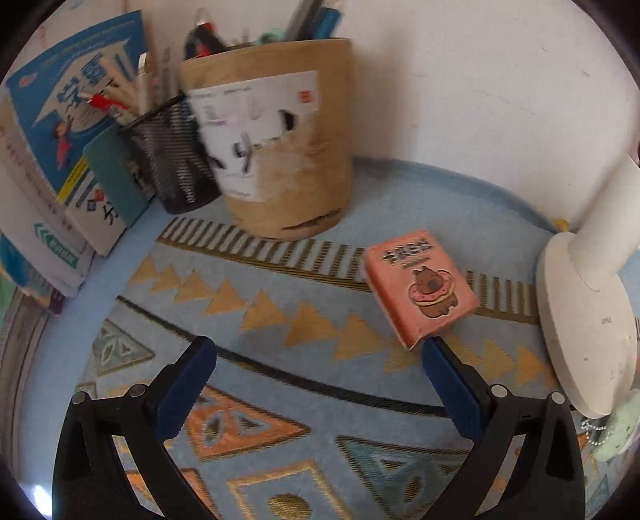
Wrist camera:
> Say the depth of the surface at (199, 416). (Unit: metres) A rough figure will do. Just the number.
0.10
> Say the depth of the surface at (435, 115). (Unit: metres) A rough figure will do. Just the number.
0.14
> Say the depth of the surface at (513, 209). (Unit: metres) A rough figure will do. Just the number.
0.16
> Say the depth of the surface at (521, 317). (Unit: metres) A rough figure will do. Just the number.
0.11
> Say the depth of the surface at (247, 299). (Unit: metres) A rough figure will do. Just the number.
0.14
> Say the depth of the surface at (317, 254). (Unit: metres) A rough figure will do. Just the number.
0.15
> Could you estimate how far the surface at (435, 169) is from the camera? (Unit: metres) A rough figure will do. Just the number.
0.17
